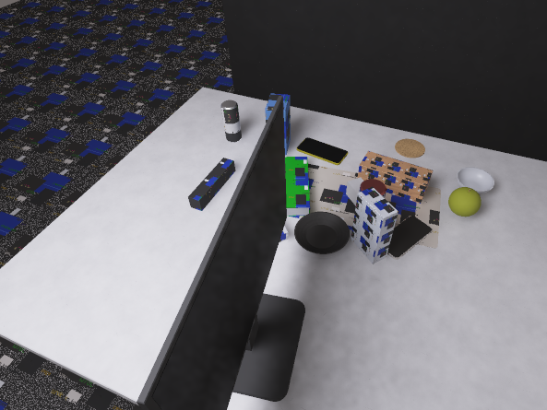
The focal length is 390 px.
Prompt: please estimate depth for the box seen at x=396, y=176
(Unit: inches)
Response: approx. 42.3 in

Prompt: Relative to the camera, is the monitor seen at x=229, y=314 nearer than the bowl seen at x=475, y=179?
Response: yes

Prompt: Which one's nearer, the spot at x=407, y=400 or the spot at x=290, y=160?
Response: the spot at x=407, y=400

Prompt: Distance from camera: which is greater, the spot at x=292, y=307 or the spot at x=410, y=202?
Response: the spot at x=410, y=202

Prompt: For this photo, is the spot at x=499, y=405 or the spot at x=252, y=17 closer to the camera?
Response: the spot at x=499, y=405

